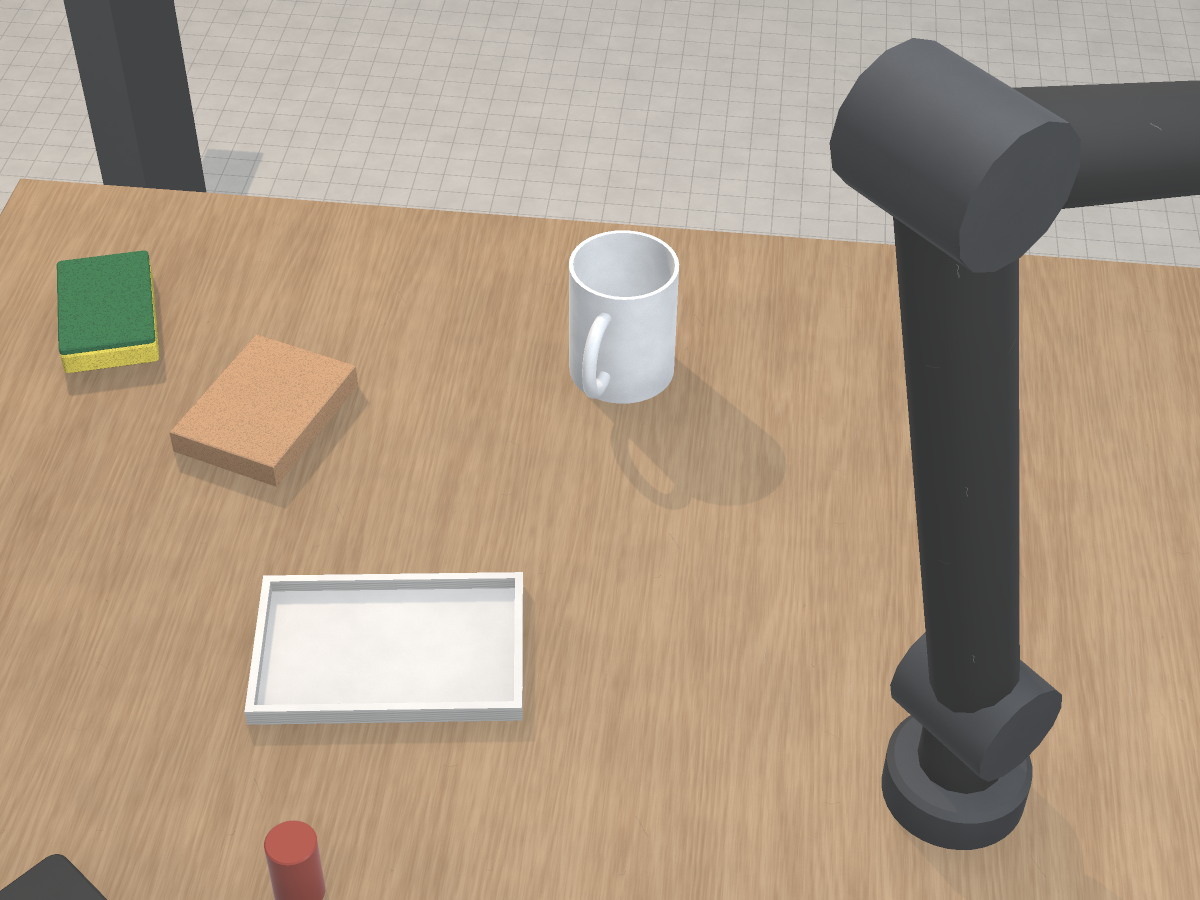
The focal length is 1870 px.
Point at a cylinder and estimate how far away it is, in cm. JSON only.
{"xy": [294, 862], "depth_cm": 102.5}
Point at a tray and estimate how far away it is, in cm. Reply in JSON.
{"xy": [387, 649], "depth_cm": 119.4}
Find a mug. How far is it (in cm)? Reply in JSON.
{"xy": [622, 329], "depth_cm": 131.5}
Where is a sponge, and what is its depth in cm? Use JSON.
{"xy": [106, 312], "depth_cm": 139.5}
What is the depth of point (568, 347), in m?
1.409
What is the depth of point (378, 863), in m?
1.084
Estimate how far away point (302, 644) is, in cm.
119.7
